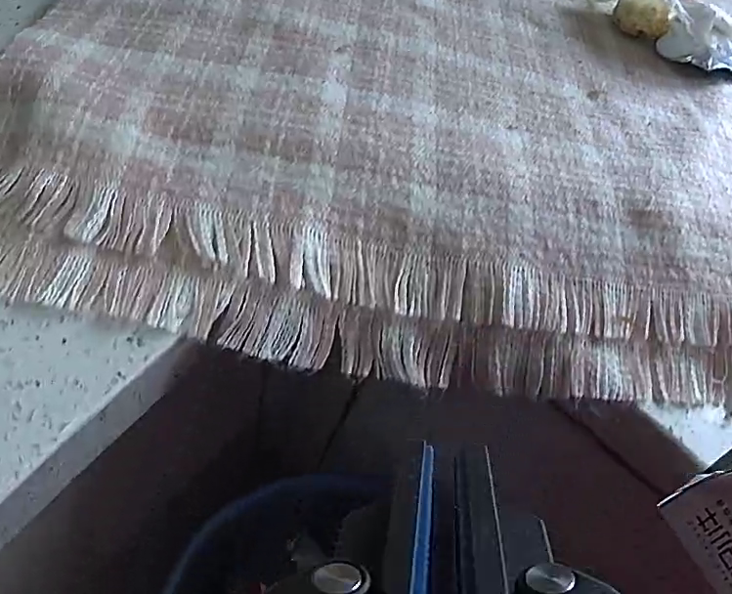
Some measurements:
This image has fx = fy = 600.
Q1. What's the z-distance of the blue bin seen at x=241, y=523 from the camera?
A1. 403 mm.

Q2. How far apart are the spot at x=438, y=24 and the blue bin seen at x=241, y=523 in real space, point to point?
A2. 345 mm.

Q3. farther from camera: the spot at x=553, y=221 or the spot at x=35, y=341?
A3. The spot at x=553, y=221.

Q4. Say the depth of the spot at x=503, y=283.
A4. 217 mm.

